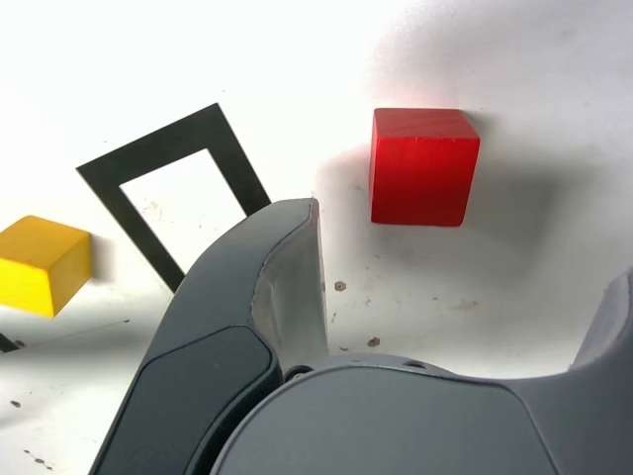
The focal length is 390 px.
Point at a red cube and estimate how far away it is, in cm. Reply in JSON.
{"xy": [422, 165], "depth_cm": 15.5}
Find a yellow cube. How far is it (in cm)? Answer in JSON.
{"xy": [42, 263], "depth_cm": 21.3}
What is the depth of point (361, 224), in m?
0.22
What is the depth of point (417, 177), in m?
0.16
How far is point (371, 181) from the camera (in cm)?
17.7
